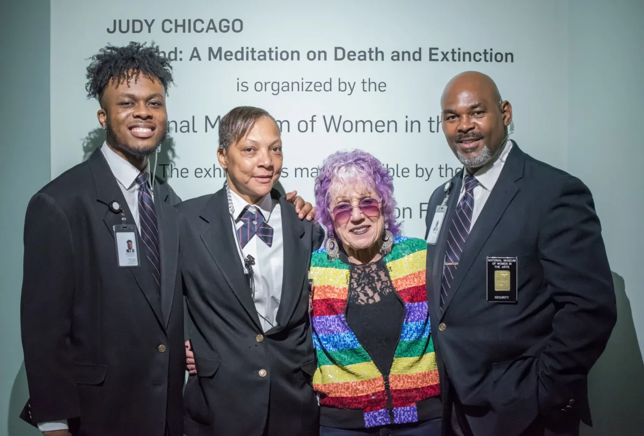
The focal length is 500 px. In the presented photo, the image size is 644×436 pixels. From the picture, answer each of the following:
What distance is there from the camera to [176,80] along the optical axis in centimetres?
318

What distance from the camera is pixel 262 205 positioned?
264 centimetres

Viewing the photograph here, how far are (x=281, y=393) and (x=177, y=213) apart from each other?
3.45 ft

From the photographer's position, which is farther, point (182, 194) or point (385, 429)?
point (182, 194)

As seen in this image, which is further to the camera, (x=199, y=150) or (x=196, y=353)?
(x=199, y=150)

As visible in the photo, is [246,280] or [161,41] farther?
[161,41]

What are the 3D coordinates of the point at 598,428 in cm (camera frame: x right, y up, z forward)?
(180, -136, 322)

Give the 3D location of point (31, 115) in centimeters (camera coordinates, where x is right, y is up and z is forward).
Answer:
(-204, 72, 349)

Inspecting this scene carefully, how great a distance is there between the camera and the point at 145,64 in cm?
258

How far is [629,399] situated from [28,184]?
14.1ft

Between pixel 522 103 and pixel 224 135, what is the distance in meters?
1.94

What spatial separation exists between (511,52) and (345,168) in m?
1.53

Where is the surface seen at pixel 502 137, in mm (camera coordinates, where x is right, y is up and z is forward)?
(892, 399, 2451)

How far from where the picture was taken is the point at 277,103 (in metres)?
3.18

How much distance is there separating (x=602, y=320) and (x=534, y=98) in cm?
164

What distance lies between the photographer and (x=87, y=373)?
88.6 inches

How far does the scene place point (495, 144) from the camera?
241 centimetres

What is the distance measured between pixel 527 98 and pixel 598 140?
53cm

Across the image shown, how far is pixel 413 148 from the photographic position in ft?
10.6

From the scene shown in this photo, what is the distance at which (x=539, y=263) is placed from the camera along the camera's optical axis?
222 cm

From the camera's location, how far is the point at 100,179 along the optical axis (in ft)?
7.83
